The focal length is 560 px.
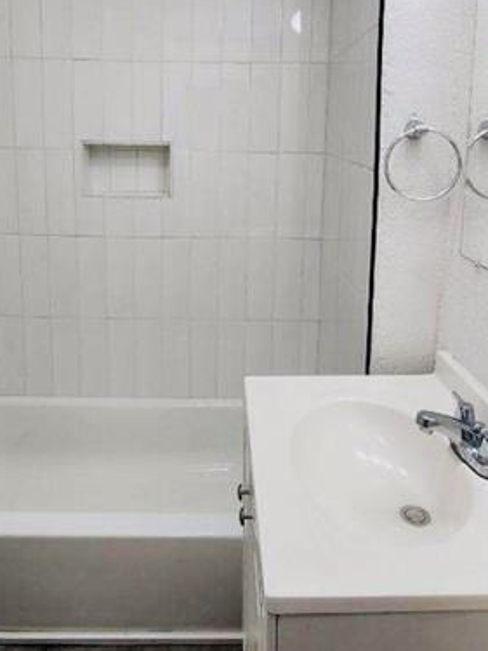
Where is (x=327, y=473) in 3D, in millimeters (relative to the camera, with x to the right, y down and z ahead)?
(162, 277, 1180)

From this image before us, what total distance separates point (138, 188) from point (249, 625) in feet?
4.77

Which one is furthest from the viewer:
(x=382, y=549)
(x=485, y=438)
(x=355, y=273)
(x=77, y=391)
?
(x=77, y=391)

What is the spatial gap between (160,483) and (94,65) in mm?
1596

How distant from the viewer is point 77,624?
174 cm

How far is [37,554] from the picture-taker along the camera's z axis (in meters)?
1.66

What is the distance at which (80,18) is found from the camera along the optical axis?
6.03ft

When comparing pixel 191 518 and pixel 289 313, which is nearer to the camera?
pixel 191 518

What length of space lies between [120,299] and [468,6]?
1.55 meters

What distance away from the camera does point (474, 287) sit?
124cm

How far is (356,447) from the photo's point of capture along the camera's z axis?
125 centimetres

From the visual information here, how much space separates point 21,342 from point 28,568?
2.86 feet

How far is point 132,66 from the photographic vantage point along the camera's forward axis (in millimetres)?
1900

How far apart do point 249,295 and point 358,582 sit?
4.86ft

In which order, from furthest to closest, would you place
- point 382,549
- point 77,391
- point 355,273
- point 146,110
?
1. point 77,391
2. point 146,110
3. point 355,273
4. point 382,549

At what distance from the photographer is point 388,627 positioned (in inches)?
32.3

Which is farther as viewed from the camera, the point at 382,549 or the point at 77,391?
the point at 77,391

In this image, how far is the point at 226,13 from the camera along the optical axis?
186 centimetres

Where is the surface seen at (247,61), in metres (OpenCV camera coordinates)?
(0.01, -0.97, 1.91)

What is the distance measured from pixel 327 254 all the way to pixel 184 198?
0.57 meters

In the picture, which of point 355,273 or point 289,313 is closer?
point 355,273

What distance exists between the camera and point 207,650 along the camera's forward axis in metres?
1.73

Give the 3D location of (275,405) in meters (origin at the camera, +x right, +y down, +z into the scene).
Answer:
(0.06, 0.16, 1.23)
